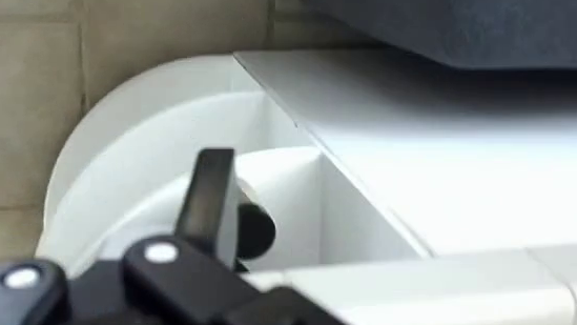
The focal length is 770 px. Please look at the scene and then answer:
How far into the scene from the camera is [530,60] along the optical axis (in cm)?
73.5

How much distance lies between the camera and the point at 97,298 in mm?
116

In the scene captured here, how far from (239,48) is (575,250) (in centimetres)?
88.0

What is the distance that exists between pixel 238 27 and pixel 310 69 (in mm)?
206

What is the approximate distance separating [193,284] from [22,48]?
1179mm

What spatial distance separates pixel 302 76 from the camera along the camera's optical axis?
3.517 ft

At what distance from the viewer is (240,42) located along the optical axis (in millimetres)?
1278

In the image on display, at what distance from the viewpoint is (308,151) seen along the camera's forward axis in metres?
0.732

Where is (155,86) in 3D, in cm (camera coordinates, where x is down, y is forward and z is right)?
(-10.7, 107.4, -18.6)

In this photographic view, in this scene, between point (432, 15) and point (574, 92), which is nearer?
point (432, 15)

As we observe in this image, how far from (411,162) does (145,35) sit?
671mm

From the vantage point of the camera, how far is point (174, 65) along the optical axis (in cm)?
118.8

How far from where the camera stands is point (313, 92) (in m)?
0.984

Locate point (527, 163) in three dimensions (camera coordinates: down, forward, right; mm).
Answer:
(0, 710, 220)

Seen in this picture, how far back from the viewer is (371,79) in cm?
106.5

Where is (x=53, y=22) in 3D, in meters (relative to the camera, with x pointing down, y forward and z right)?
(-0.220, 1.201, -0.370)

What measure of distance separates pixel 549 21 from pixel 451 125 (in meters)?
0.164

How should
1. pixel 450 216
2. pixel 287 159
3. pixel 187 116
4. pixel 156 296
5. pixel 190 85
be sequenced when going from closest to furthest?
pixel 156 296 → pixel 450 216 → pixel 287 159 → pixel 187 116 → pixel 190 85

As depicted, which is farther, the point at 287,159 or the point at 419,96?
the point at 419,96

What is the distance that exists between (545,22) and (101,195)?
0.540 meters

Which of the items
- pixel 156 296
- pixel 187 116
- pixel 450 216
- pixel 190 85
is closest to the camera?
pixel 156 296

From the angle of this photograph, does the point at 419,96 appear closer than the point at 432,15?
No

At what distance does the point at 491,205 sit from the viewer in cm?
60.7
